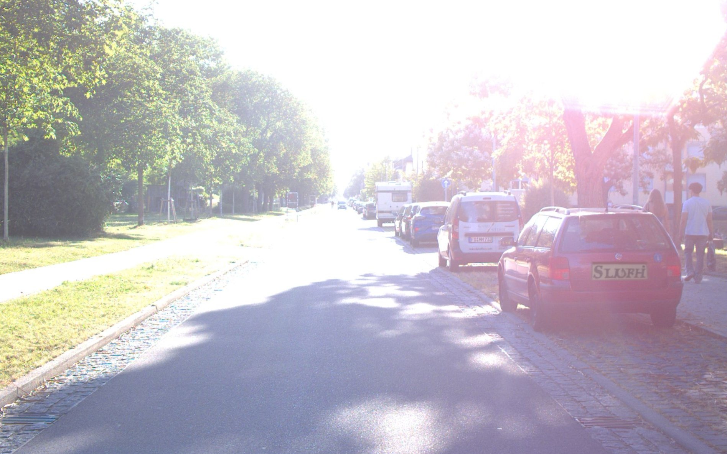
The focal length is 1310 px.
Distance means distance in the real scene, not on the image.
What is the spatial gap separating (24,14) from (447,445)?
18110 millimetres

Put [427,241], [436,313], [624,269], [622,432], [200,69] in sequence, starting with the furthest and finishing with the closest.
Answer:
[200,69] > [427,241] > [436,313] > [624,269] > [622,432]

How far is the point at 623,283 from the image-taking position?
1508cm

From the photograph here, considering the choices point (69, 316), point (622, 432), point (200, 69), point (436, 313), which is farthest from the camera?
point (200, 69)

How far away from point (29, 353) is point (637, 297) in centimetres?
675

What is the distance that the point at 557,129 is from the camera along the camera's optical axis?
53.8 metres

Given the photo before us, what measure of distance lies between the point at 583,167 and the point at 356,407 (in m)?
45.7

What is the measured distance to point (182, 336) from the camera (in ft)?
50.2

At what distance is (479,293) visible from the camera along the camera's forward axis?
74.4ft

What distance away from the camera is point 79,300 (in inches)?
747

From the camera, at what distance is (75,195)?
42.4 m

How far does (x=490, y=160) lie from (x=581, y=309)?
47041mm

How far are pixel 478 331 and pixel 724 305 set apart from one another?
4.37m

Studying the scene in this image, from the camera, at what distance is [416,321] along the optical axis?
17.2m

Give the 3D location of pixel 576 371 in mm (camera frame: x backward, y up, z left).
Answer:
(-12675, -1385, -2053)

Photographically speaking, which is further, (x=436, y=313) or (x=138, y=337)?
(x=436, y=313)

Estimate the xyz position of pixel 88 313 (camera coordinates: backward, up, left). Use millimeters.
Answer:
(-17204, -1119, 3604)

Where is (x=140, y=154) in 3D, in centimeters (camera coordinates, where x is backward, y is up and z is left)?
(-4729, 259, 801)

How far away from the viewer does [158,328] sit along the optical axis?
1654 cm

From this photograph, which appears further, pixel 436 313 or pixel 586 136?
pixel 586 136

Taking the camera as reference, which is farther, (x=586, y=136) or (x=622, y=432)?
(x=586, y=136)

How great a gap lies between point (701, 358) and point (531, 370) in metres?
1.93

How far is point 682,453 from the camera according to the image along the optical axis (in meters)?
8.62
